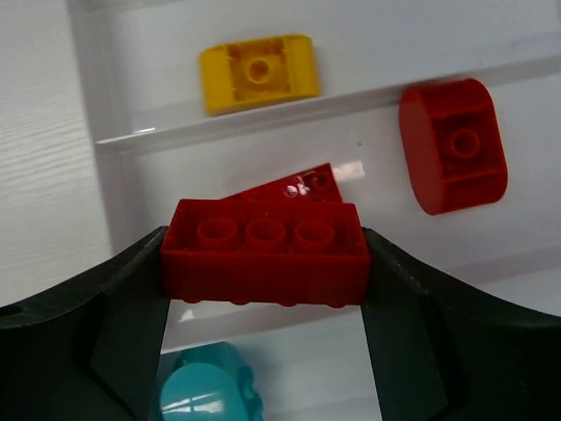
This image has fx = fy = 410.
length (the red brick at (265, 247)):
6.2 cm.
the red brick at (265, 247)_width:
3.4 cm.
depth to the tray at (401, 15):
22.7 cm.
